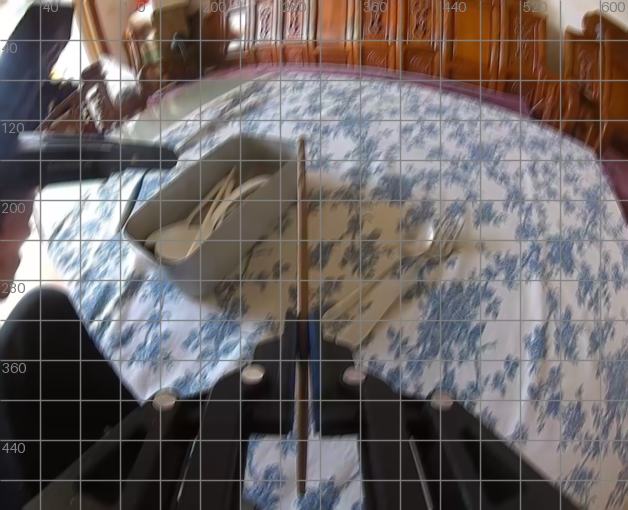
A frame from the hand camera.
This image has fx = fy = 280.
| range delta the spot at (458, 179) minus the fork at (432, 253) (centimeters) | 7.7 |
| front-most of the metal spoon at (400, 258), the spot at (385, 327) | spot at (385, 327) |
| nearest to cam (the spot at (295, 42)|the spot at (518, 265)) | spot at (518, 265) |
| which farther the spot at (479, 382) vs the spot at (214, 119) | spot at (214, 119) |
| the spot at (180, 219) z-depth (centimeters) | 32.2 |
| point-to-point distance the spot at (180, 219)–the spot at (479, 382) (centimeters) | 36.1 |
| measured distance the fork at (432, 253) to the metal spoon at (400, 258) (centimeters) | 3.3 |
